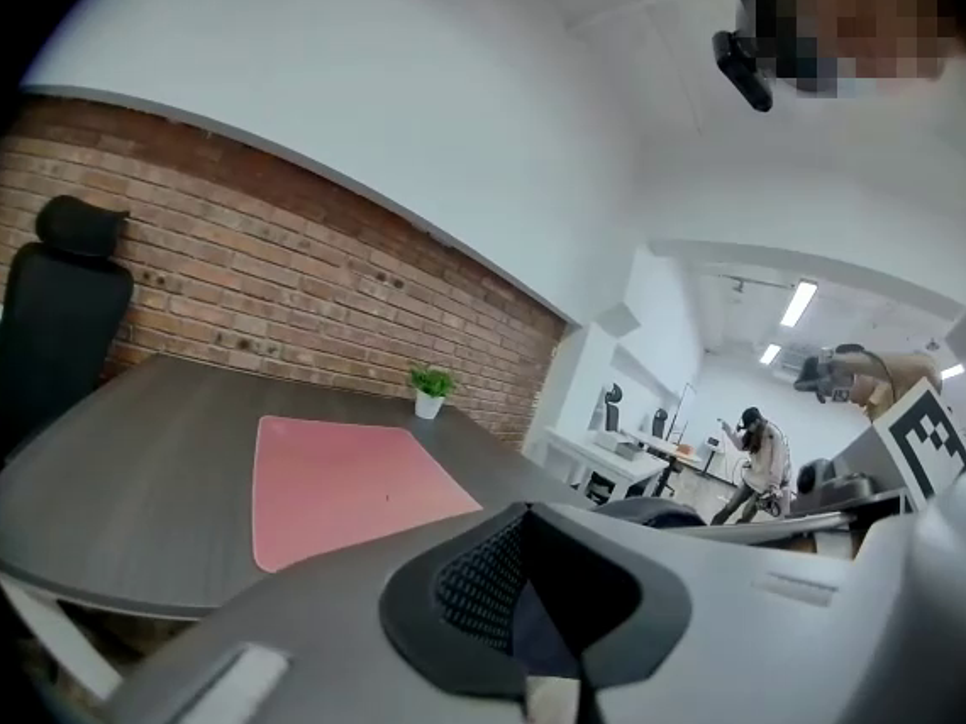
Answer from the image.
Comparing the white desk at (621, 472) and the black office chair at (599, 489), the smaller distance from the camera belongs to the white desk.
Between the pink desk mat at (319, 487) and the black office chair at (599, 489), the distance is 2436 mm.
